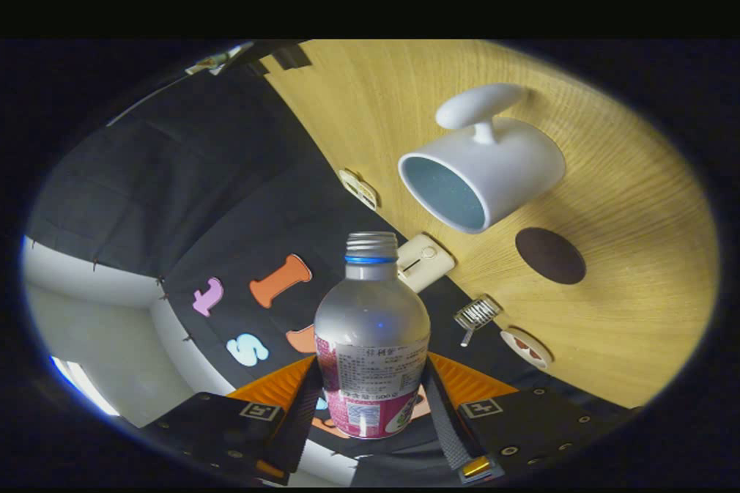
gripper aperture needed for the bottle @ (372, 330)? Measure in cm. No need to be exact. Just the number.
6

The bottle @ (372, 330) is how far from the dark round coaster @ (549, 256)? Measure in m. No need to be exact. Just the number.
0.21

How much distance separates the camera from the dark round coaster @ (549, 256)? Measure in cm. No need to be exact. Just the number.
19

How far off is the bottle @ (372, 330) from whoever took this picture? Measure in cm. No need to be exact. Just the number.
10

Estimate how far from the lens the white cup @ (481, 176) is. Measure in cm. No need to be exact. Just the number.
8

